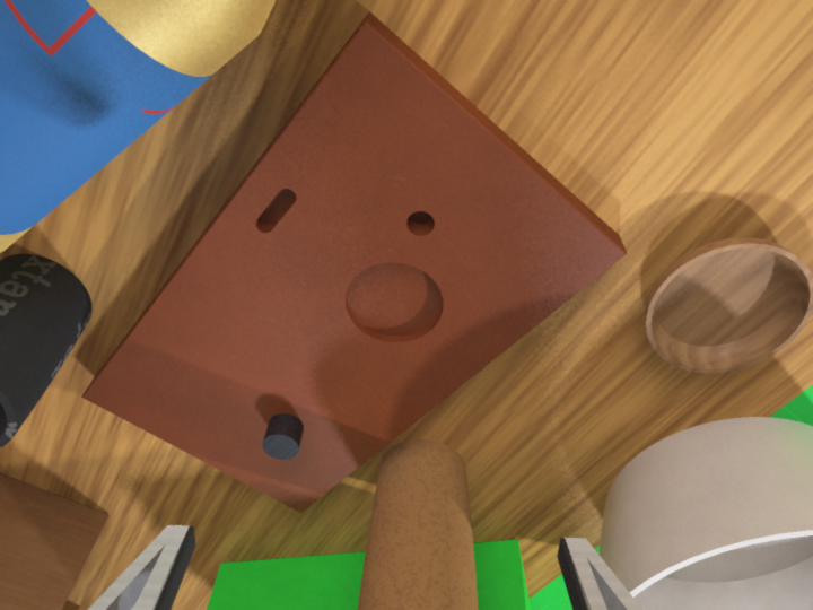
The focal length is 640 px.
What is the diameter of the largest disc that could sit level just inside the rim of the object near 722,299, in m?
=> 0.05 meters
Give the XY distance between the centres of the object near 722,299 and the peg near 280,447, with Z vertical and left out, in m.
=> 0.16 meters
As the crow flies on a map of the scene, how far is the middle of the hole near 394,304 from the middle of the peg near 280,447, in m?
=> 0.07 meters
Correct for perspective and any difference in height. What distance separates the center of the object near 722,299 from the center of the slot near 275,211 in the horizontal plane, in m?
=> 0.15 meters
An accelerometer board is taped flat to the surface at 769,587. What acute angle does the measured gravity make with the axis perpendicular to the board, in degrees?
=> 73°
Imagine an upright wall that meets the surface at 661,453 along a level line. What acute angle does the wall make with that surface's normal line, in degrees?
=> 72°
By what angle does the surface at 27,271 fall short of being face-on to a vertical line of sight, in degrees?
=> 86°
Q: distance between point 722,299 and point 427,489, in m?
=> 0.12 meters
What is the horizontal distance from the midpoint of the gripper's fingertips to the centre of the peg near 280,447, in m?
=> 0.08 meters
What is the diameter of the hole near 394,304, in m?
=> 0.03 meters
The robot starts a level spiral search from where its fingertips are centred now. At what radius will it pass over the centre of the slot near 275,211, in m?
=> 0.05 meters
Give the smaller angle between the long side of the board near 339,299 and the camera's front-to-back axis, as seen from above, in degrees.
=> 36°
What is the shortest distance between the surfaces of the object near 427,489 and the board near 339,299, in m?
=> 0.01 meters
